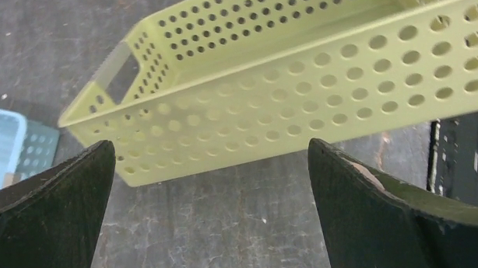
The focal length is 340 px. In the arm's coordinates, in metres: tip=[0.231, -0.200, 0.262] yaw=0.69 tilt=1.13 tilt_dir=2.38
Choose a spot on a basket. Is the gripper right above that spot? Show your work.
Basket: pixel (333, 50)
Going straight down, the gripper lands at: (244, 161)
Offset right in the image ≈ 0.060 m
Offset up in the image ≈ 0.054 m
Image right, in the arm's axes = (cos(yaw), sin(yaw)) = (cos(0.69), sin(0.69)) = (0.771, 0.637)
Image up, in the arm's axes = (-sin(yaw), cos(yaw)) = (-0.637, 0.771)
Move = offset right * image right + offset up * image up = 0.060 * (0.771, 0.637) + 0.054 * (-0.637, 0.771) = (0.012, 0.080) m
Goal = tip + move = (0.231, -0.200) + (0.012, 0.080) = (0.243, -0.120) m
Length of the move = sqrt(0.012^2 + 0.080^2) = 0.081 m
Lined up (within 0.02 m)? 0.081 >= 0.02, so no
